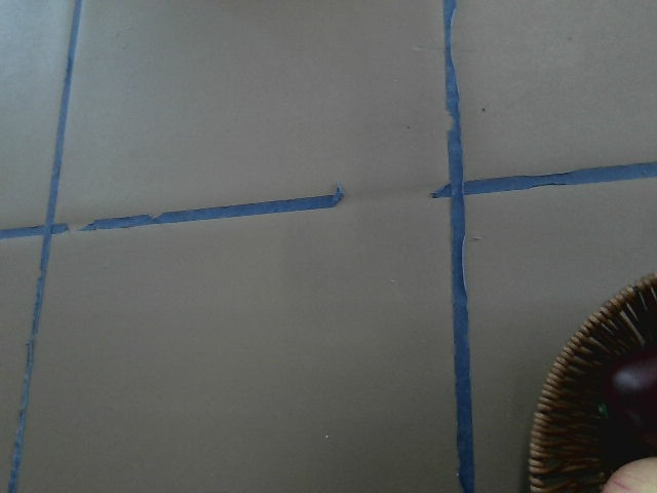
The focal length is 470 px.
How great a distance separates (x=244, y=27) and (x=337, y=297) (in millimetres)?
267

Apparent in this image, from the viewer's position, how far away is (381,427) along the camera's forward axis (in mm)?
327

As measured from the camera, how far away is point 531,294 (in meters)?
0.310

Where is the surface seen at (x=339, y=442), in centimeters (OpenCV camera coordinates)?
(0.7, 13.9, 33.5)

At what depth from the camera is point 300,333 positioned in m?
0.361

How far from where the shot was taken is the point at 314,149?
15.24 inches

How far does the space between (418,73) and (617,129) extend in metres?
0.145

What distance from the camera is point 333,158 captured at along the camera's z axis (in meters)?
0.380

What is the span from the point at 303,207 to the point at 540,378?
20.8 cm

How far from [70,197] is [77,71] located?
0.143 metres

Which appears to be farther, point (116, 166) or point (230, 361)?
point (116, 166)

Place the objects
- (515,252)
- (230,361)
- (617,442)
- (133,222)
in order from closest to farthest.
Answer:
1. (617,442)
2. (515,252)
3. (230,361)
4. (133,222)

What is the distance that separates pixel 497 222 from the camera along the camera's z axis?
0.327 meters

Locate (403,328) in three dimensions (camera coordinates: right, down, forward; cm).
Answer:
(5.2, 5.9, 33.5)

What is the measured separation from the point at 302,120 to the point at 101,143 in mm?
219

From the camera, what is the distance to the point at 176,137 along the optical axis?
441 mm

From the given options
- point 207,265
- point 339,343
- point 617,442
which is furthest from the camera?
point 207,265

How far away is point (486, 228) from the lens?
1.077ft

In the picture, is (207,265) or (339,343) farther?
(207,265)

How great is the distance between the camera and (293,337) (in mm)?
362

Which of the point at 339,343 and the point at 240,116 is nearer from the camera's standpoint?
the point at 339,343

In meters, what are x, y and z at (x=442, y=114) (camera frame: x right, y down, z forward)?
(0.085, -0.098, 0.355)

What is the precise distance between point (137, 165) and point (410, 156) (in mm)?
261
